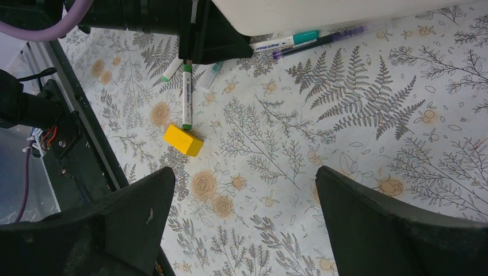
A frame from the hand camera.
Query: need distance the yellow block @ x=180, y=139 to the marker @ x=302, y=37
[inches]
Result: 8.3
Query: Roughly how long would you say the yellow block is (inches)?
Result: 2.2
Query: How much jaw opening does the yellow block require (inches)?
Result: 1.0
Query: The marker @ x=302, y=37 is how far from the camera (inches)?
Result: 12.5
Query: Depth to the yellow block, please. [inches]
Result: 13.6
